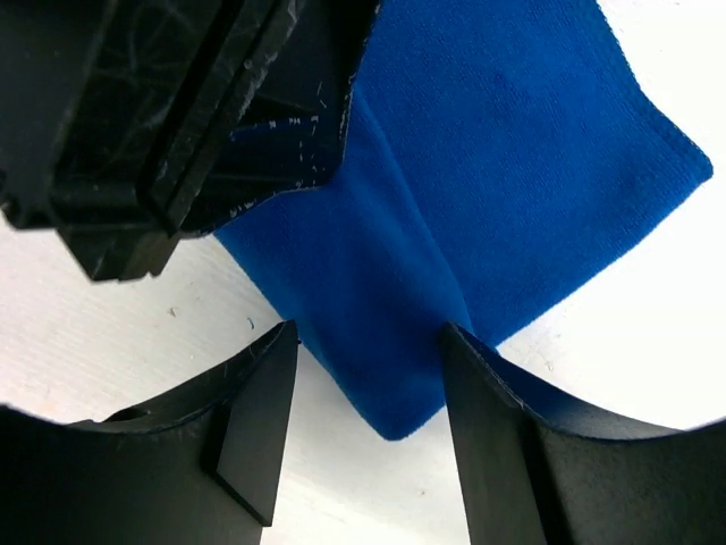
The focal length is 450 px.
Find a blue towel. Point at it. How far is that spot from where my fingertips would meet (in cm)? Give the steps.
Where the fingertips would meet: at (367, 333), depth: about 14.9 cm
Blue towel: at (513, 161), depth: about 16.2 cm
Forward = object depth - fingertip depth = 16.2 - 14.9 = 1.3 cm
Right of the fingertips: about 5.3 cm
Down from the fingertips: about -6.1 cm
Straight-line distance = sqrt(forward^2 + right^2 + down^2) = sqrt(1.3^2 + 5.3^2 + (-6.1)^2) = 8.2 cm
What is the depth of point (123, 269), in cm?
5.9
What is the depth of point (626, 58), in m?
0.160
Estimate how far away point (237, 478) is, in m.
0.085
